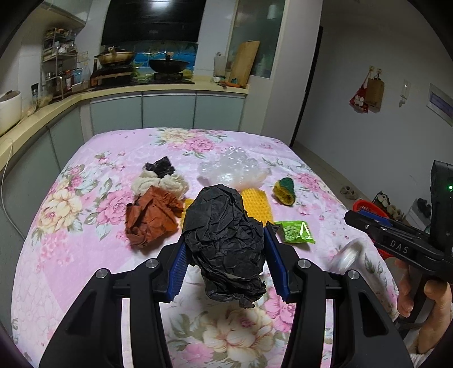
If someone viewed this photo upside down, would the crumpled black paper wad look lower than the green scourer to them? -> no
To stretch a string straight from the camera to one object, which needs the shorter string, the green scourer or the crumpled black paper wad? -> the crumpled black paper wad
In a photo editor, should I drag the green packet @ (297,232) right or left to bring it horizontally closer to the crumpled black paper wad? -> left
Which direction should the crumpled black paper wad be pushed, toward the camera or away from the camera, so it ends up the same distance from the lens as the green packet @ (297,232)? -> away from the camera
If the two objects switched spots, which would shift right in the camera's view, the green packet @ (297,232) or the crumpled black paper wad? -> the crumpled black paper wad
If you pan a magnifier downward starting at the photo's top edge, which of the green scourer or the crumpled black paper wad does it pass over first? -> the green scourer
